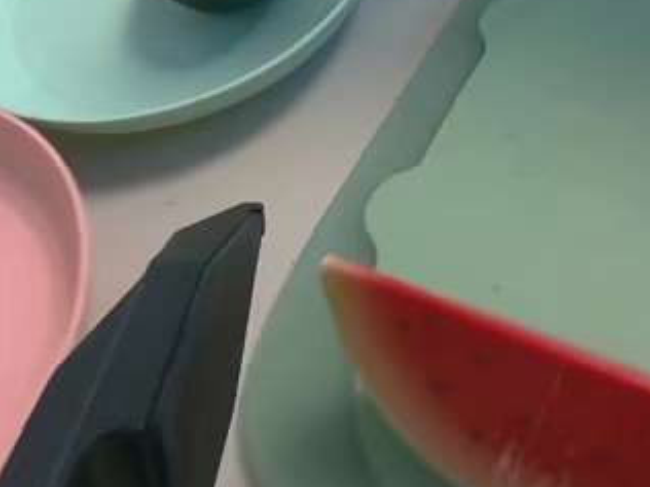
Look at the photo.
Question: What's the depth to point (420,157), in cm? Number only.
Answer: 27.8

Question: What's the depth to point (463,179), in cm? Number only.
Answer: 26.8

Question: What's the depth to point (1,436), in cm? Number only.
Answer: 25.0

Question: What's the depth to point (404,255), in cm? Number only.
Answer: 25.5

